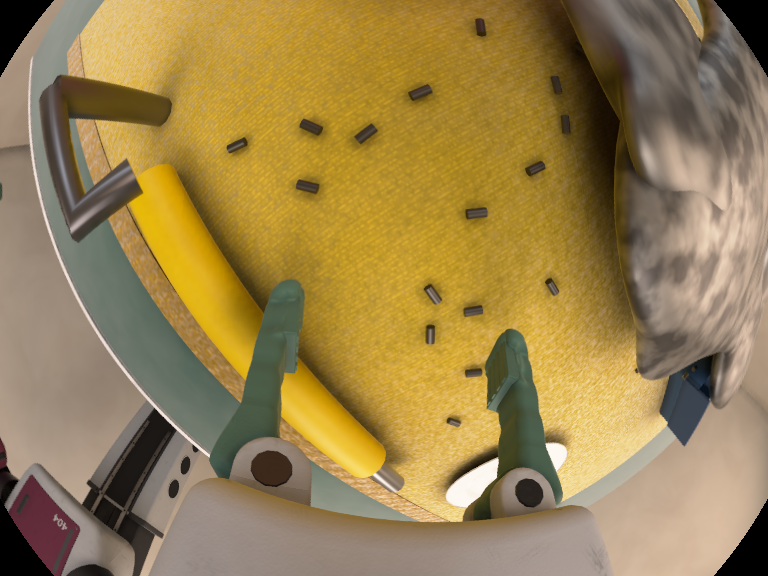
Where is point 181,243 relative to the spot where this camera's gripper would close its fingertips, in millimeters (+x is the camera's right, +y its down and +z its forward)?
(-113, -44, -27)

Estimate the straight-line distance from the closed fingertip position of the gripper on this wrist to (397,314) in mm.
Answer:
22

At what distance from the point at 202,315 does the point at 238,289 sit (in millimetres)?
25

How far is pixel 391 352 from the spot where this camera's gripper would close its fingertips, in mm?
37

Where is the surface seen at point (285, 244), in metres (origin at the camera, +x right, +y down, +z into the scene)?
(-0.055, -0.024, 0.139)

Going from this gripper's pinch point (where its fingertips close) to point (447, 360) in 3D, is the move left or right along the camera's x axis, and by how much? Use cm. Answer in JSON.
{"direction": "right", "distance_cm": 3.3}

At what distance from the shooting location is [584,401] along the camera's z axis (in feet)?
0.629

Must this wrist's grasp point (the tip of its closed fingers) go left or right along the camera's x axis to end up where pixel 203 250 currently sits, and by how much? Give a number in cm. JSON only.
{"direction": "left", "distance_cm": 10.4}

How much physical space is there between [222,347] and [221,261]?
4.7cm

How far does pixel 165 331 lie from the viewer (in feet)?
0.579

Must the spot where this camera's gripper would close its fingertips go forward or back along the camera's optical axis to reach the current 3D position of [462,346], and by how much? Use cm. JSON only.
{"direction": "forward", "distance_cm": 2.9}

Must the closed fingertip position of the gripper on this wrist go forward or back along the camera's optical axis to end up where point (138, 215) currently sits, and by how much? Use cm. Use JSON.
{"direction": "back", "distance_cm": 3.8}

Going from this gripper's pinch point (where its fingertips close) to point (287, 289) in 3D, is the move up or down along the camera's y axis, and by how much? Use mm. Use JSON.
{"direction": "up", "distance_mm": 21}

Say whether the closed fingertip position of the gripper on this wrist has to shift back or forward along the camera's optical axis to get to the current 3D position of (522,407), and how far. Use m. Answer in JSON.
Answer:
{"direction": "back", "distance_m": 0.051}

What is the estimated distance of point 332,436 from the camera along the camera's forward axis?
0.151m

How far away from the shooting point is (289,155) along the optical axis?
12.1 cm

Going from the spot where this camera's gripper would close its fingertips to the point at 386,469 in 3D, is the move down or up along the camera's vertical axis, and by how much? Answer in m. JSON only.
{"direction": "down", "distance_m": 0.129}

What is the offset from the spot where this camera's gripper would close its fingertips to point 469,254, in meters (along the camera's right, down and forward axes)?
(0.039, -0.040, 0.007)

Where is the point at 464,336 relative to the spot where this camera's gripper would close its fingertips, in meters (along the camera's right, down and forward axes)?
(0.042, 0.010, 0.027)

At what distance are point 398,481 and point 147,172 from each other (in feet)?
0.946
